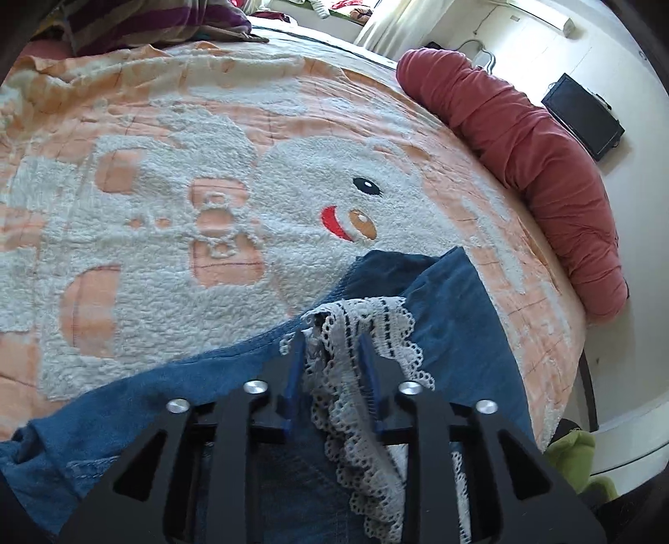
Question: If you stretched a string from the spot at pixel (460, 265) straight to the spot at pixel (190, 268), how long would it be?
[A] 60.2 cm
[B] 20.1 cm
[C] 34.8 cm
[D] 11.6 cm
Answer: [B] 20.1 cm

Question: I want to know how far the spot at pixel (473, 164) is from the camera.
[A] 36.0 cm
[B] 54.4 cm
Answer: [B] 54.4 cm

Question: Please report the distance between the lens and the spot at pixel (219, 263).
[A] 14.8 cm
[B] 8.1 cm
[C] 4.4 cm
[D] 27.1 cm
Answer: [A] 14.8 cm

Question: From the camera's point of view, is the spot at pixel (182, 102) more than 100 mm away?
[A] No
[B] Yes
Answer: [B] Yes

